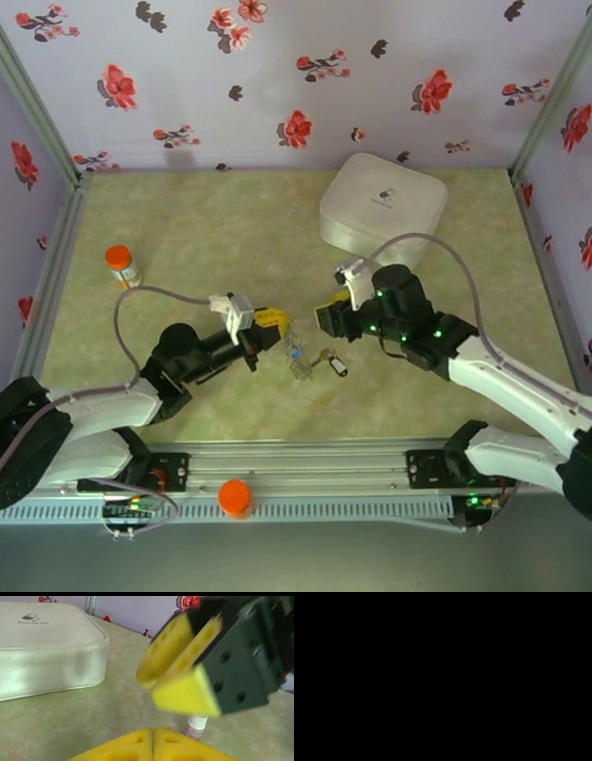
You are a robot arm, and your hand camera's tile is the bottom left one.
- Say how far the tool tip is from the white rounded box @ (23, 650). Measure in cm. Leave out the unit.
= 32.7
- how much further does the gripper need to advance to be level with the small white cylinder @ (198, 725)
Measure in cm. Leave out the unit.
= 19.5
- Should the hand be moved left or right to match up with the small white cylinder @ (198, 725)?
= right
